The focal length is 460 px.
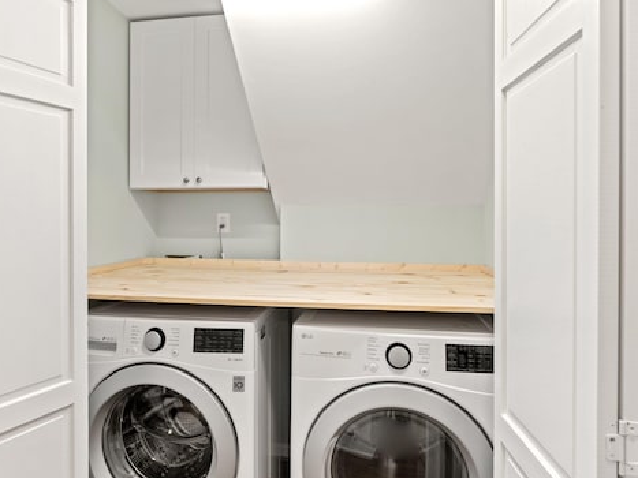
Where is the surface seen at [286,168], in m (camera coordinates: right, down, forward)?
(-0.17, -0.37, 2.38)

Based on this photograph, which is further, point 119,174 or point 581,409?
point 119,174

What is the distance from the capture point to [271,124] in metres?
2.24

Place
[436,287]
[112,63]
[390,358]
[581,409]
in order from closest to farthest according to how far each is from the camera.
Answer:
[581,409] → [390,358] → [436,287] → [112,63]

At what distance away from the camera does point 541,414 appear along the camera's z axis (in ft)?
3.22

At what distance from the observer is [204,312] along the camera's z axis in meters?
1.79

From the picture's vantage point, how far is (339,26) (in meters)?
1.91

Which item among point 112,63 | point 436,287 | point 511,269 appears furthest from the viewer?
point 112,63

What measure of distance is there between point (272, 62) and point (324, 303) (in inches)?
45.1

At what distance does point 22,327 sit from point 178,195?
4.86 ft

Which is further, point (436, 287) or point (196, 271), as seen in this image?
point (196, 271)

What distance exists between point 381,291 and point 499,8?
108cm

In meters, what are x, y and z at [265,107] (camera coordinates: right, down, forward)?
(-0.26, -0.64, 2.18)

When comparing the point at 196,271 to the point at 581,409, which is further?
the point at 196,271

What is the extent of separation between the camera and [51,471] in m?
1.42

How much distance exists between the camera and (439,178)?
7.70 feet

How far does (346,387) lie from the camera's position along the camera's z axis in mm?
1569

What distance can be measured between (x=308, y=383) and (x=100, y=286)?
0.95 metres

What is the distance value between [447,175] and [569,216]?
1525 millimetres

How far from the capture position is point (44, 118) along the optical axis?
1320mm

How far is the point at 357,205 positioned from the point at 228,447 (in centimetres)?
138

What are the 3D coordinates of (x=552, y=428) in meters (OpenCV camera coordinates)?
(0.46, 0.37, 0.93)

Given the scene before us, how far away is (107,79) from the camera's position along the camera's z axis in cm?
231
